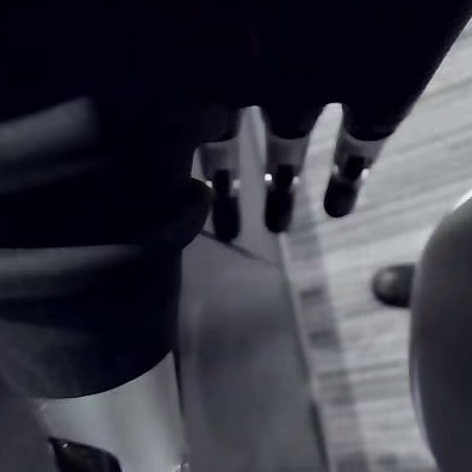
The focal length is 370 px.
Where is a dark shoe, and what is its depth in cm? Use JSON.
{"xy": [393, 280], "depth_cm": 55.4}
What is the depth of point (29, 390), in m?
0.065
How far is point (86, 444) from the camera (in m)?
0.067
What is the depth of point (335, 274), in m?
0.589
